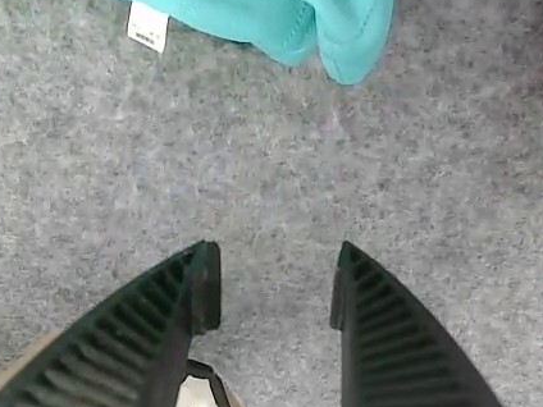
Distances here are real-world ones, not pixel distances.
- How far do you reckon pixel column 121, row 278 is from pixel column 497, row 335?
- 16.8 centimetres
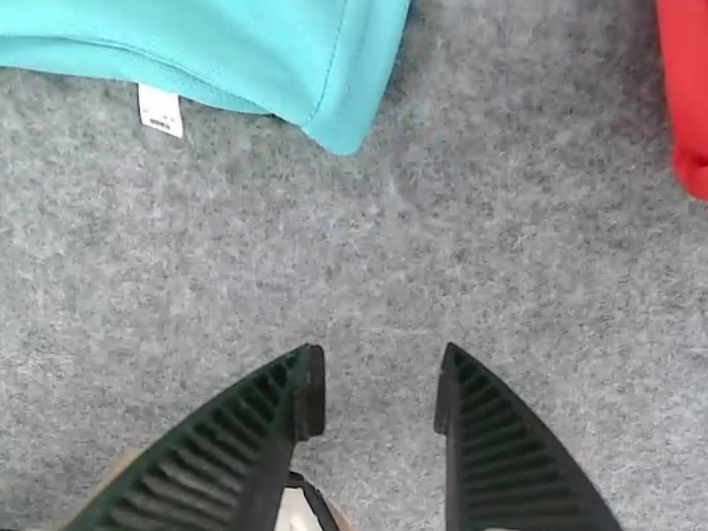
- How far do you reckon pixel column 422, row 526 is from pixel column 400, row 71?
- 18.9 centimetres
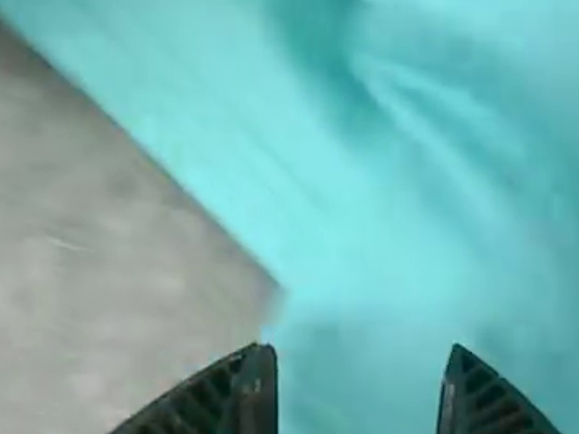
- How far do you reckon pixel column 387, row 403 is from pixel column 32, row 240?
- 8.1 centimetres
